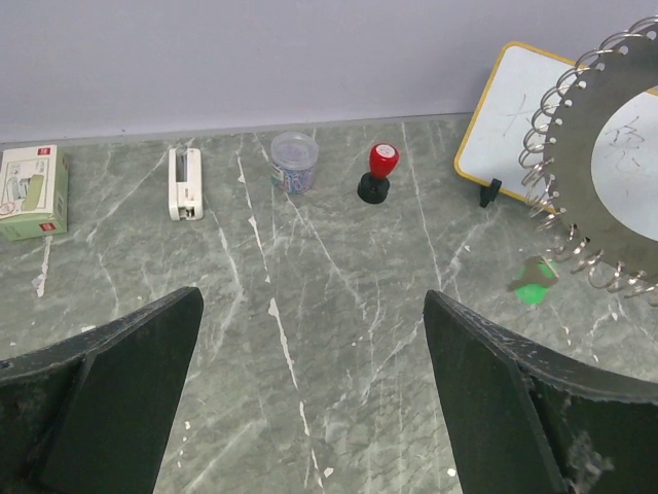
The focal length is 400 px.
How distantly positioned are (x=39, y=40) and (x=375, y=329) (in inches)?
19.22

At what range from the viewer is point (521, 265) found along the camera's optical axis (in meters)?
0.52

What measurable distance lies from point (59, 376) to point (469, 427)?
0.322 feet

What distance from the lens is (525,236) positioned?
0.55m

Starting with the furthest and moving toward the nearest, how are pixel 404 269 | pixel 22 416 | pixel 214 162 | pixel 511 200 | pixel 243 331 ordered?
pixel 511 200 > pixel 214 162 > pixel 404 269 > pixel 243 331 > pixel 22 416

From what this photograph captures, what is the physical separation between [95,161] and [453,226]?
47.3cm

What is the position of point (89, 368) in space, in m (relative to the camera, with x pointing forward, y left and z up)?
(0.083, 0.050, -0.025)

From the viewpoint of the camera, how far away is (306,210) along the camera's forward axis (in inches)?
20.25

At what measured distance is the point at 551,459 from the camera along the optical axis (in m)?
0.07

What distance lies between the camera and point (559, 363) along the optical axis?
0.09 m

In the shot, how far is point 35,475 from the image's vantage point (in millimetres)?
69

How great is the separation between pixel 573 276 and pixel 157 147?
574mm

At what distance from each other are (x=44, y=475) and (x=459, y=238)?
51.0cm

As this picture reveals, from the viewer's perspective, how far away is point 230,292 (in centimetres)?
43.1

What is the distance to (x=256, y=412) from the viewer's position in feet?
1.20

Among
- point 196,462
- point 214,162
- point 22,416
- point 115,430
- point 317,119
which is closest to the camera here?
point 22,416

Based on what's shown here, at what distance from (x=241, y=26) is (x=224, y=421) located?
0.45 m

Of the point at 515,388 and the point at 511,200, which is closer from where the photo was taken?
the point at 515,388

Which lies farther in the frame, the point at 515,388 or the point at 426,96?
the point at 426,96

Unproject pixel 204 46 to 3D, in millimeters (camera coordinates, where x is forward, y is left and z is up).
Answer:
(502, 156, 255)

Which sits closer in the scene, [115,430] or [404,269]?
[115,430]

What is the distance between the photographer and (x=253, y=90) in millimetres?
571

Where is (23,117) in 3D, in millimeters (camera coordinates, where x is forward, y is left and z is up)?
(504, 386, 167)
